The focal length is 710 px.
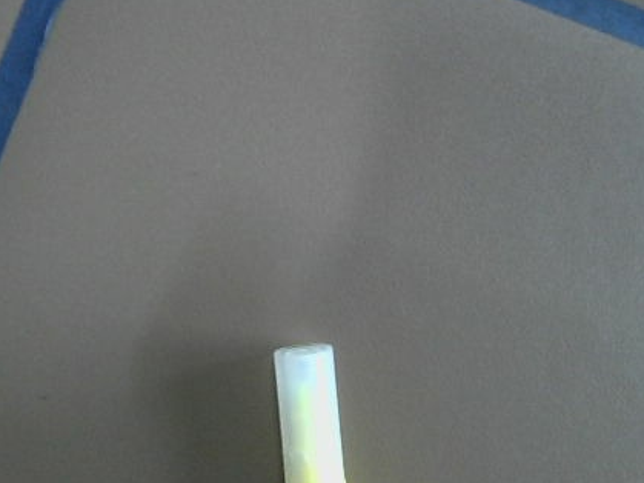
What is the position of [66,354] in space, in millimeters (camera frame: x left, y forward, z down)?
(69, 193, 30)

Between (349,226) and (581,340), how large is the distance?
0.071 meters

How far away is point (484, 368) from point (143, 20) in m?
0.134

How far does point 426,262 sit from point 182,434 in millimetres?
81

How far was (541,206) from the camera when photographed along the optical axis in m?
0.197

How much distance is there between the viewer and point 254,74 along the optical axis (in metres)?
0.193

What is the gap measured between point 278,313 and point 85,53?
0.089 meters

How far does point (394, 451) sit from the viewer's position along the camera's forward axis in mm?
197

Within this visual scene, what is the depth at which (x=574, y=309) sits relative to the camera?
198mm

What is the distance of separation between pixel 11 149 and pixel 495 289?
0.138 meters

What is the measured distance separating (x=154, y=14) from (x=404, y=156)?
3.11 inches

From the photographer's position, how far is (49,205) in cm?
19.2

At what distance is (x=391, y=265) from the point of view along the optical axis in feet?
0.642

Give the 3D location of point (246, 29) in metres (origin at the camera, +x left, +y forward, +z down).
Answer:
(0.021, 0.193, -0.058)

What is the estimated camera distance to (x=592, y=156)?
0.646ft

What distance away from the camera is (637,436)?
19.9 centimetres

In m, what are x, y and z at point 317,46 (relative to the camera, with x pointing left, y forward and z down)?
(0.001, 0.194, -0.054)

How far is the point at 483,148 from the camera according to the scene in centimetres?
19.6
